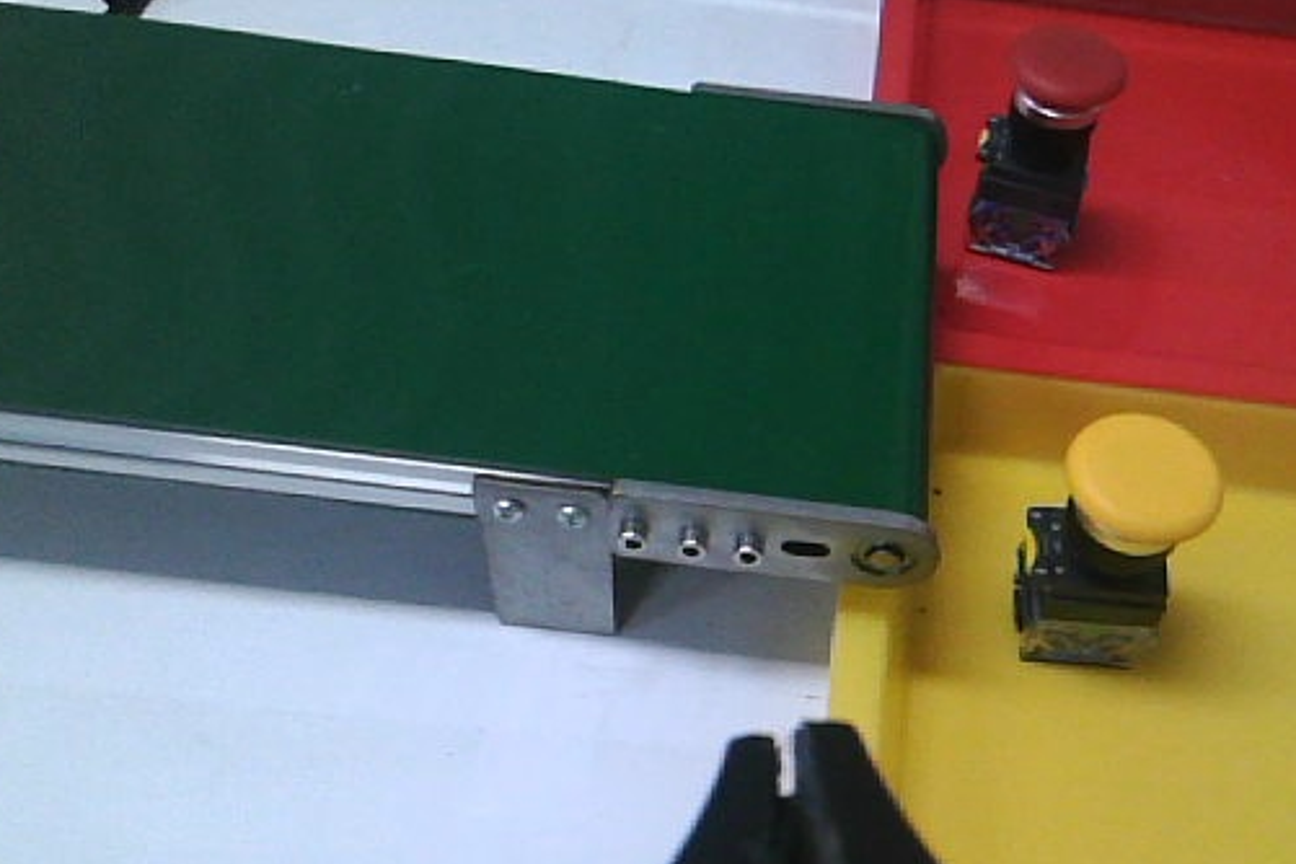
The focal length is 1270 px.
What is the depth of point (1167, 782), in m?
0.344
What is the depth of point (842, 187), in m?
0.373
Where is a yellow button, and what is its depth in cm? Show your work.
Pixel: (1142, 474)
Endpoints: (1076, 506), (1208, 453)
Span in the image = √((1208 - 1076)² + (506 - 453)²) = 142 px
True span ≈ 3.6 cm
Distance from the camera = focal length × true span / span in the image = 1270 × 3.6 / 142 = 32.2 cm
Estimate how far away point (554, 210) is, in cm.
35.8
